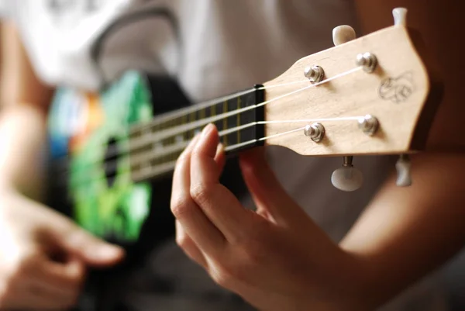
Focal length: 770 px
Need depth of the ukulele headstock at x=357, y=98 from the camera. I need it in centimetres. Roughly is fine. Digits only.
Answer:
47
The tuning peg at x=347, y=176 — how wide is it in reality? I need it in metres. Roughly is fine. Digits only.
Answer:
0.02
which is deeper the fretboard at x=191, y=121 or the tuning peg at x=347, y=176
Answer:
fretboard
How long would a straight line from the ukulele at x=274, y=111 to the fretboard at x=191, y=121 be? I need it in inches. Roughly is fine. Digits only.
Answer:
5
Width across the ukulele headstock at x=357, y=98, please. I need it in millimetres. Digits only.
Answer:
94
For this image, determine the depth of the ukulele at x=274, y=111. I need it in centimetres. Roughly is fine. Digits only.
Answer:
52
